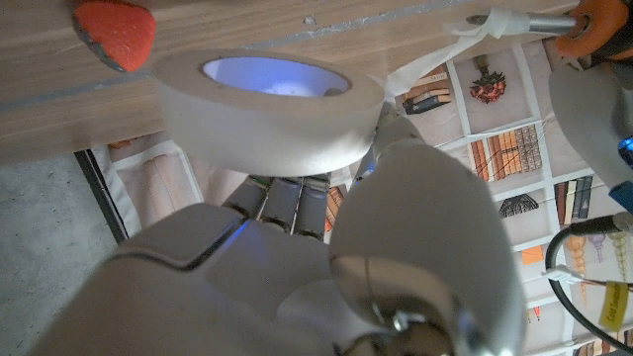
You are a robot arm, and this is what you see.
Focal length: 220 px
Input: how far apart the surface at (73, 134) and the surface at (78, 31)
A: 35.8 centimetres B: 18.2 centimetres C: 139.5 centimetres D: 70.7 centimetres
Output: A
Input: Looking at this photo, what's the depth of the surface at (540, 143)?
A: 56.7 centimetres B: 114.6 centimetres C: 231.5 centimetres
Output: A
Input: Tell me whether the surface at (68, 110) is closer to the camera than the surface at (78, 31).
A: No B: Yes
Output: A
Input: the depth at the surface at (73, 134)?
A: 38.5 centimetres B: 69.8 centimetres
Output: A
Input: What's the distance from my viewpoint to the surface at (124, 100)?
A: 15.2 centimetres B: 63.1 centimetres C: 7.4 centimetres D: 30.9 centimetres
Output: D
